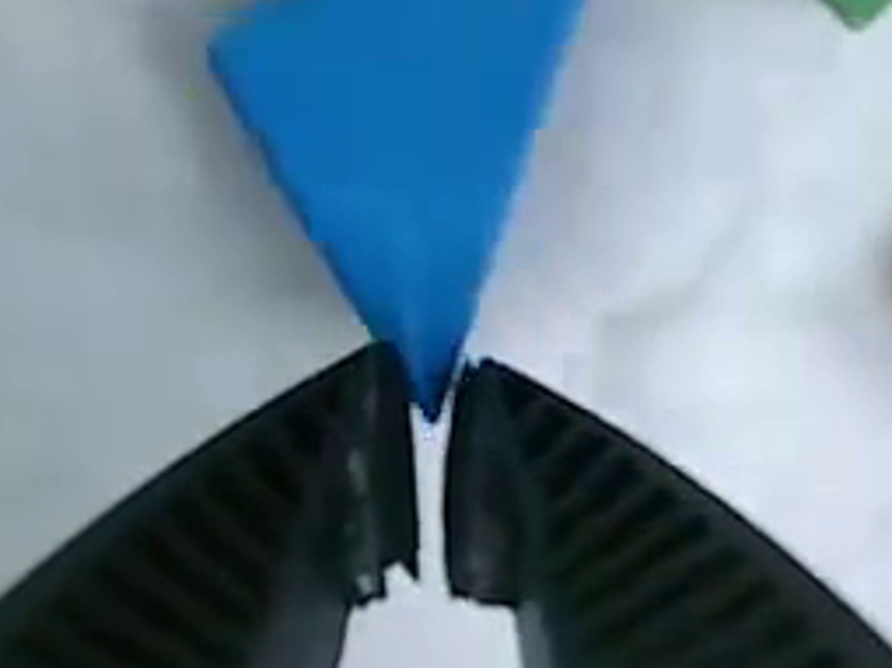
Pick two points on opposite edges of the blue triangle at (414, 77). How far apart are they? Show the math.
Actual size ≈ 2.5 cm
Edges: (236, 12), (542, 124)
Size in the image = √((542 - 236)² + (124 - 12)²) = 326 px
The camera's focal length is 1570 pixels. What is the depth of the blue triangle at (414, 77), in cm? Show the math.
Depth = focal length · actual size / size in the image = 1570 · 2.5 / 326 = 12.0 cm
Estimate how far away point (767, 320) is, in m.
0.131
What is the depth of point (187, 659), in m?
0.096
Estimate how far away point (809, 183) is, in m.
0.128
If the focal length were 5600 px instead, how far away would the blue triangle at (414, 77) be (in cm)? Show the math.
Depth = focal length · actual size / size in the image = 5600 · 2.5 / 326 = 42.9 cm
